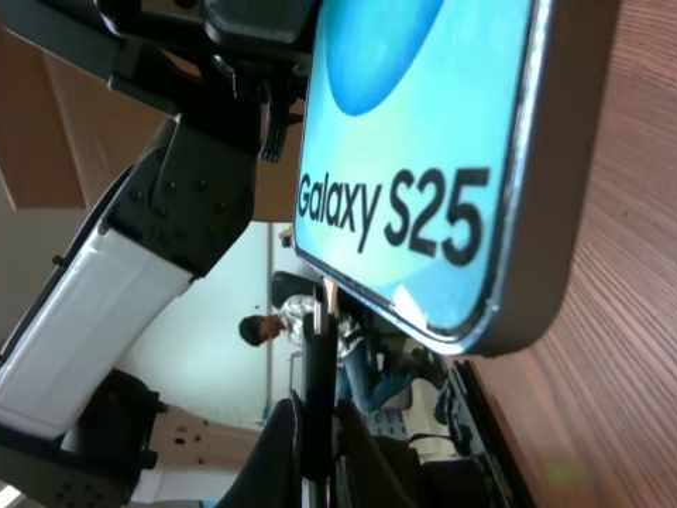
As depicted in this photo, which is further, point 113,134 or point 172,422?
point 113,134

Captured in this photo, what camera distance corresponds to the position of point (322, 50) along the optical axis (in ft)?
0.285

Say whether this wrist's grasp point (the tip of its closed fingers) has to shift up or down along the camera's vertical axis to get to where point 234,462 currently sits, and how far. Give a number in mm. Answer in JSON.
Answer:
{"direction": "down", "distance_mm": 136}

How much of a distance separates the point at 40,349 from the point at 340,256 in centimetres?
26.3

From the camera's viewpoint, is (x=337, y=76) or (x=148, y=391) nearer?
(x=337, y=76)

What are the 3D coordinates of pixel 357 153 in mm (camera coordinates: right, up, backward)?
(3, 14, -65)

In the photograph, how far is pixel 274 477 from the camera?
0.062 meters

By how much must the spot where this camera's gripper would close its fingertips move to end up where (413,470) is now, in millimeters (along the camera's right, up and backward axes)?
(80, -182, -366)

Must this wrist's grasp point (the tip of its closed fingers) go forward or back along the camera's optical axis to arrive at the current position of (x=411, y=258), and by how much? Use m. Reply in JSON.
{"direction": "back", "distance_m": 0.046}

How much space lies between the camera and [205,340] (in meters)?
3.229

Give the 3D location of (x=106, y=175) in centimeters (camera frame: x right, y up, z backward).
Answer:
(-42.8, 14.5, -82.3)

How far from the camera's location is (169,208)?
0.212m

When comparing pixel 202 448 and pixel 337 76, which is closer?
pixel 337 76

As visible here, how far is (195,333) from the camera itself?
10.476 feet

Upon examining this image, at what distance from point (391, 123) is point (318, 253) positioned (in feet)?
0.098

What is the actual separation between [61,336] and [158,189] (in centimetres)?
11.8

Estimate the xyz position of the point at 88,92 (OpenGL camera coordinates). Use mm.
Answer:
(-415, 268, -735)

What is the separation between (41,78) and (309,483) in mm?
857

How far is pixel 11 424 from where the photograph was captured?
285 millimetres

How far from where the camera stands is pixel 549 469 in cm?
40.6

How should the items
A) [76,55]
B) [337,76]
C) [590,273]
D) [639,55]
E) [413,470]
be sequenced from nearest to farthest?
[337,76] < [76,55] < [639,55] < [590,273] < [413,470]

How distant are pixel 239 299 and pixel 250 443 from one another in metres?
2.728

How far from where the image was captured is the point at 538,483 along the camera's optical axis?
0.423m

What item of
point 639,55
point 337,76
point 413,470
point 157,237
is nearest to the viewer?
point 337,76

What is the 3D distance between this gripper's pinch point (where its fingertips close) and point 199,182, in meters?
0.144

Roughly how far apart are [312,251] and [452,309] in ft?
0.141

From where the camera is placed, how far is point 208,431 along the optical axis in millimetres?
380
